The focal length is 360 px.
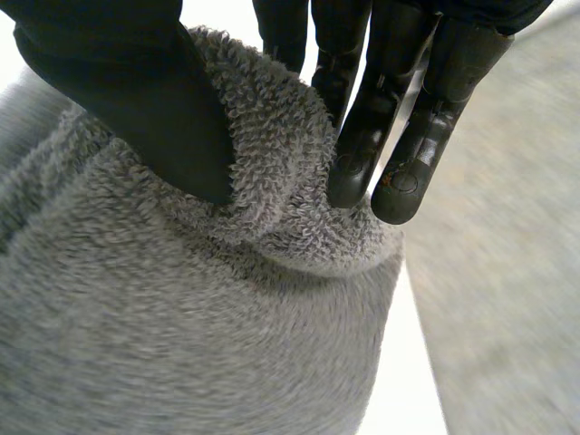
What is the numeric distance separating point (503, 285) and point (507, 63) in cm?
47.4

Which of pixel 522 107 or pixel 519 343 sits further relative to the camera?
pixel 522 107

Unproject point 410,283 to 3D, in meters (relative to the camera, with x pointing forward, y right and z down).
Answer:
(0.688, 0.239, 0.133)

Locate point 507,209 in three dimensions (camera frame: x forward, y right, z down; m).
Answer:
(0.638, 0.398, -0.009)

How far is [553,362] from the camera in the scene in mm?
524

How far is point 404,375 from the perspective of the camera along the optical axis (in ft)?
1.584

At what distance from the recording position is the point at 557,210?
1.943ft

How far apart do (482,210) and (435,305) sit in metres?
0.198

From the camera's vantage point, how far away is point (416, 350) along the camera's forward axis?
0.575 meters

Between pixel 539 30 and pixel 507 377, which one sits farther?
pixel 539 30

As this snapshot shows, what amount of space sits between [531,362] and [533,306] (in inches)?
3.31

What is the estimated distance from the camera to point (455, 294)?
635mm

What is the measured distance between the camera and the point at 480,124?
2.392 feet

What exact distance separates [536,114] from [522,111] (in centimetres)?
2.7

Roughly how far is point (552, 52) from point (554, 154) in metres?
0.234

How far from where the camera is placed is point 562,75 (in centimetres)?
67.2

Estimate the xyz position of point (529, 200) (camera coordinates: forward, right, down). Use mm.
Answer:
(622, 427, -24)

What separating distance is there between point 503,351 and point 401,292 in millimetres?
178

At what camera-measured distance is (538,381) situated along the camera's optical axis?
0.525m

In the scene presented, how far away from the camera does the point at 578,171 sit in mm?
596

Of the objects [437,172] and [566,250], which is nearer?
[566,250]
